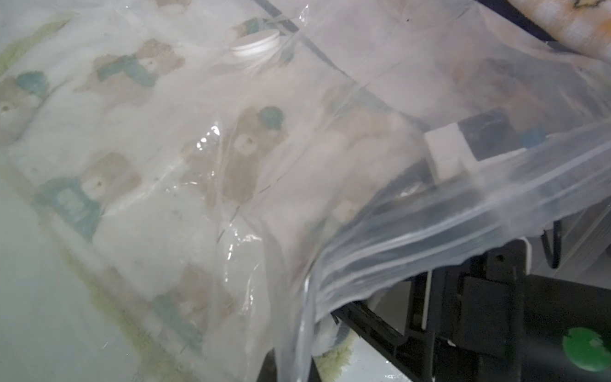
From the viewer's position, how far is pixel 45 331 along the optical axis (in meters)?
0.201

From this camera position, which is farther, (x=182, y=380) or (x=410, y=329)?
(x=182, y=380)

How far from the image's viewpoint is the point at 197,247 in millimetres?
212

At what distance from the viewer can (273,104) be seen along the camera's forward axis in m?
0.250

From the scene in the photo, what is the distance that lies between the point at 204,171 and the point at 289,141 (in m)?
0.067

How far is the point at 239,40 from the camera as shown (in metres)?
0.279

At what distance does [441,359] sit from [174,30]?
0.308m

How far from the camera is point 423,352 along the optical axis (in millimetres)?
136

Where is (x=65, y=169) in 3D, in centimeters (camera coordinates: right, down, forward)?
(-18.5, -1.5, 22.9)

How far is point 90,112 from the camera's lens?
0.242 m

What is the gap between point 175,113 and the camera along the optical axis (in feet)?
0.794

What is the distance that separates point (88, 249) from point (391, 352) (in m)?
0.209

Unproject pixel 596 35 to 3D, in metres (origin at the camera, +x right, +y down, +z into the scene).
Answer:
(0.187, -0.094, 0.207)

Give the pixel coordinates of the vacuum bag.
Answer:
(451, 223)

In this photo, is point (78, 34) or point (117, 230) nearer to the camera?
point (117, 230)

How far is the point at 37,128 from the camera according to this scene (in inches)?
9.42

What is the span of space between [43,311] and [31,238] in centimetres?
5.2
